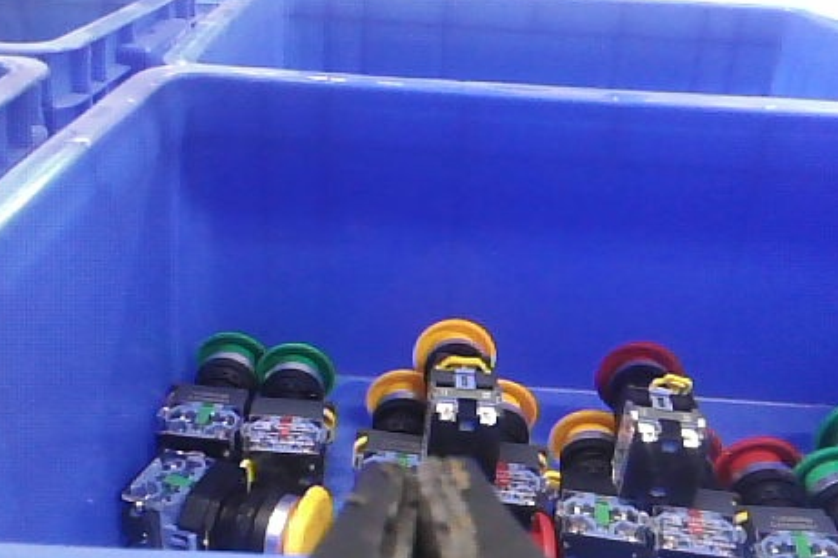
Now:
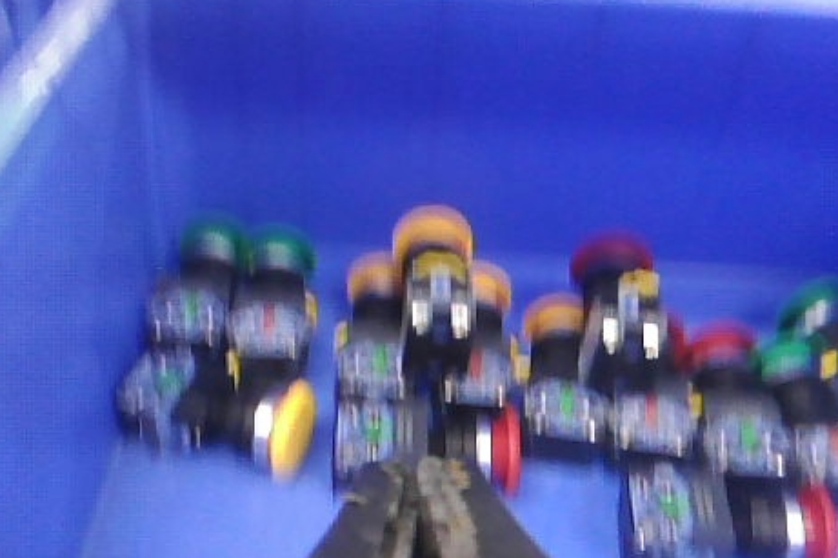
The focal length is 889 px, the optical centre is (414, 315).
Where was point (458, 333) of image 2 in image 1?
[486, 420]
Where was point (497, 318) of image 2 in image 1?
[523, 424]
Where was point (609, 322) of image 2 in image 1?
[643, 425]
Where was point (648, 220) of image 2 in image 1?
[671, 341]
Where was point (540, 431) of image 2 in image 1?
[576, 530]
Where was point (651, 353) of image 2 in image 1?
[691, 453]
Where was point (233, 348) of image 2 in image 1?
[248, 457]
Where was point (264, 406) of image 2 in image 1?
[278, 511]
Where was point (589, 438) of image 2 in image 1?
[629, 539]
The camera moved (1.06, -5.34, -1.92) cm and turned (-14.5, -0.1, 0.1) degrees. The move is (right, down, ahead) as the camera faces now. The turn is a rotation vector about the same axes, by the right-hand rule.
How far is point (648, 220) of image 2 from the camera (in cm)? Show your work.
Same point in image 1: (671, 341)
Lens distortion: small
Corrected for the turn = (671, 341) rotated by (14.5, 0.1, -0.1) degrees = (679, 112)
Shift in y = 112 - 220 = -108 px
Pixels from centre = 112 - 315 = -203 px
Depth = (focal length * move down - pixels from centre * move ahead) / shift = (889 * (-5.34) - (-203) * (-1.92)) / (-108) = (-4747.26 - 389.76) / (-108) = -5137.02 / (-108) = 47.6 cm
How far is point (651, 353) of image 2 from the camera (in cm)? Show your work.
Same point in image 1: (691, 453)
Lens distortion: small
Corrected for the turn = (691, 453) rotated by (14.5, 0.1, -0.1) degrees = (691, 226)
Shift in y = 226 - 353 = -127 px
Pixels from centre = 226 - 315 = -89 px
Depth = (focal length * move down - pixels from centre * move ahead) / shift = (889 * (-5.34) - (-89) * (-1.92)) / (-127) = (-4747.26 - 170.88) / (-127) = -4918.14 / (-127) = 38.7 cm
